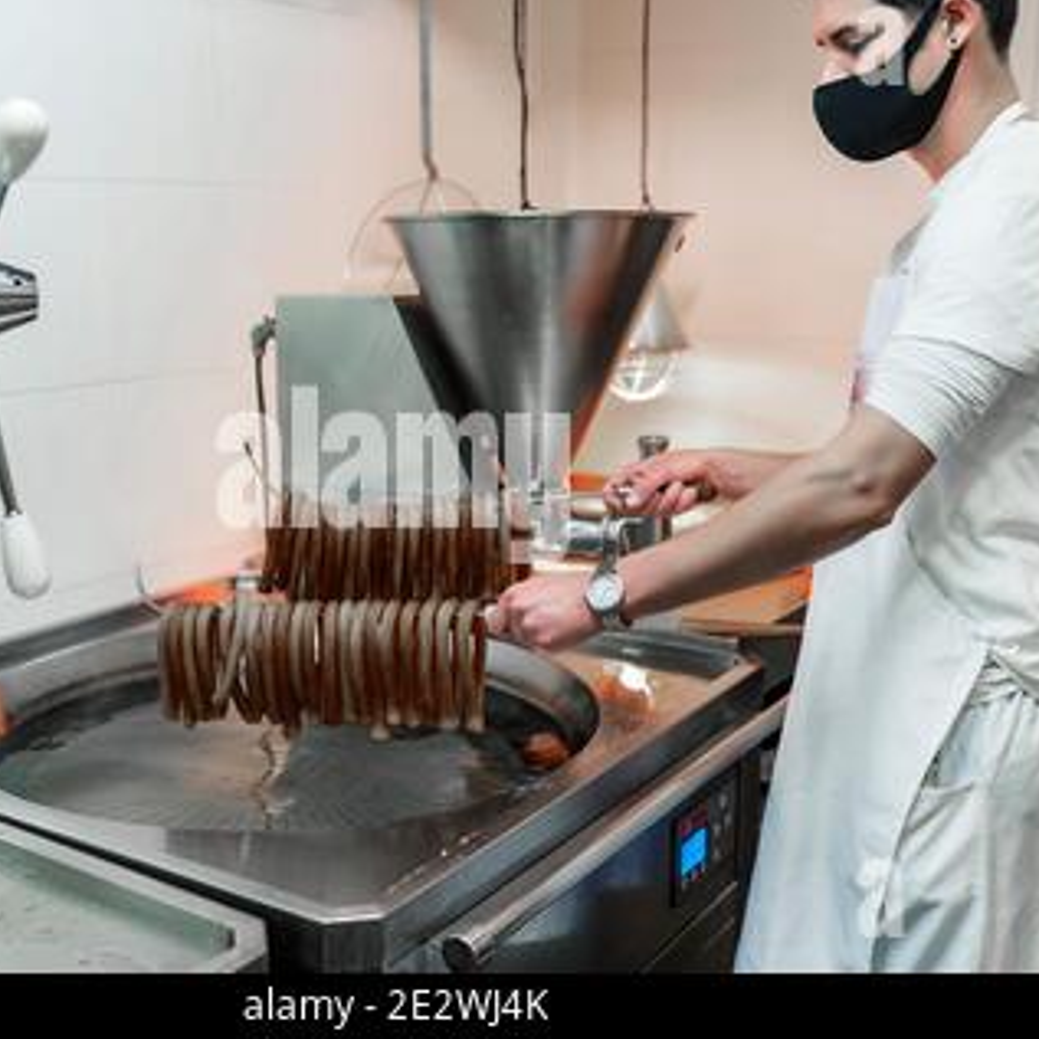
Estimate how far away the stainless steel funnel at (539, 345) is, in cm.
146.8
